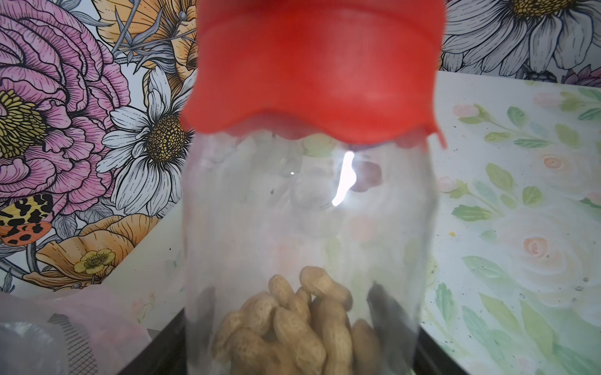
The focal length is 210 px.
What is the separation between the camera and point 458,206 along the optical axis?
0.347 metres

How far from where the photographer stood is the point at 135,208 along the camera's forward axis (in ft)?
1.550

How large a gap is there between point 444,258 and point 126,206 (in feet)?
1.989

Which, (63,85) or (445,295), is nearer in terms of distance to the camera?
(445,295)

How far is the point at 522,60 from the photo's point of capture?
0.470 meters

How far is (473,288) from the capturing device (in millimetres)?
285

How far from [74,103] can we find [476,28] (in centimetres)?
81.6

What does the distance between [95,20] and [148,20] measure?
0.256 ft

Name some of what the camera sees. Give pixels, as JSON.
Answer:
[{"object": "red-lidded jar", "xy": [309, 211]}]

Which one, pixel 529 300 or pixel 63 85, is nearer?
pixel 529 300

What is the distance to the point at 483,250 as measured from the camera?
0.305 meters

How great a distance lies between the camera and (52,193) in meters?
0.361

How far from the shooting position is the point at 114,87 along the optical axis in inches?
14.87

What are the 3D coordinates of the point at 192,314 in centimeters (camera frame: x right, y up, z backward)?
(-3.6, -4.5, -7.5)

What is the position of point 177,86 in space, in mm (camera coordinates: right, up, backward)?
(-252, 192, -456)

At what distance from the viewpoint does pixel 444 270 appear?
30.6 centimetres

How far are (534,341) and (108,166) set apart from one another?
69.1 cm

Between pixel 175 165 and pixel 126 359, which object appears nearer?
pixel 126 359
